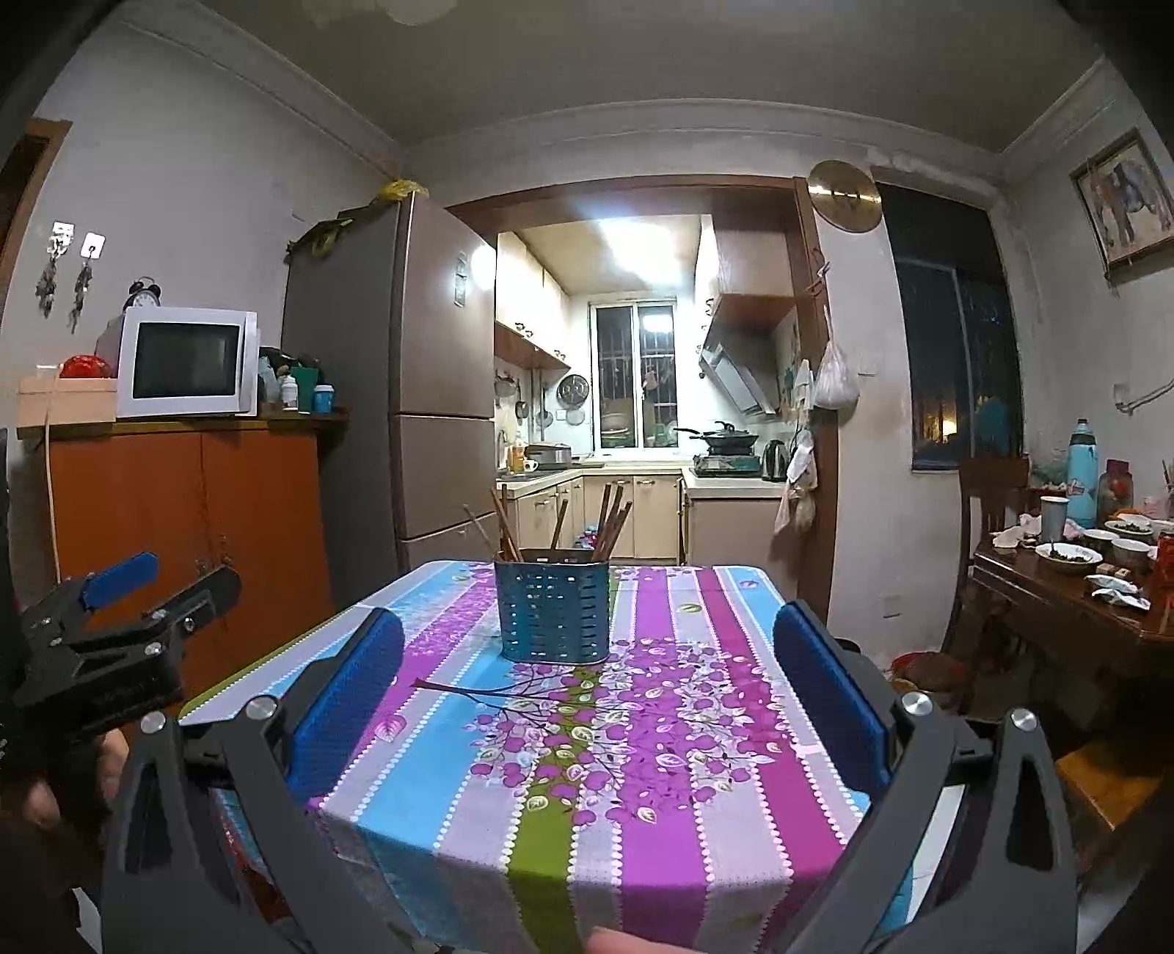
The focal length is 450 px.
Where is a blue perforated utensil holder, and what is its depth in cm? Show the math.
Location: (552, 597)
Edges: (498, 606), (608, 606)
Size in pixels = 608 − 498 = 110 px
Physical size ≈ 14.4 cm
Depth = focal length × physical size / size in pixels = 450 × 14.4 / 110 = 58.9 cm
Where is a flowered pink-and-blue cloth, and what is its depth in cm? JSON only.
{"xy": [658, 793], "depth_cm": 31.6}
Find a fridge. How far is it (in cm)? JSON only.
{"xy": [393, 312], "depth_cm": 113.2}
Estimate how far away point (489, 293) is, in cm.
159.6
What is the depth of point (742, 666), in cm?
52.8
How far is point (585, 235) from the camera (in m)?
2.627
